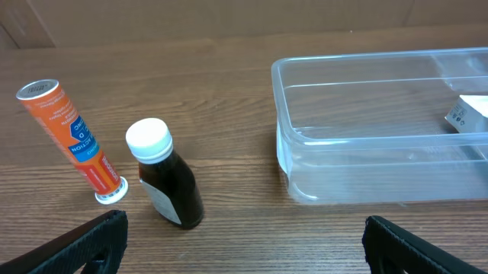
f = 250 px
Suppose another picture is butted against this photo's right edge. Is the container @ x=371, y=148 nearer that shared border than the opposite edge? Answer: yes
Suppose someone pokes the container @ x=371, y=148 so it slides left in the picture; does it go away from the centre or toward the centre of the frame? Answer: toward the centre
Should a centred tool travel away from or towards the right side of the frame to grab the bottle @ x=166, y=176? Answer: away from
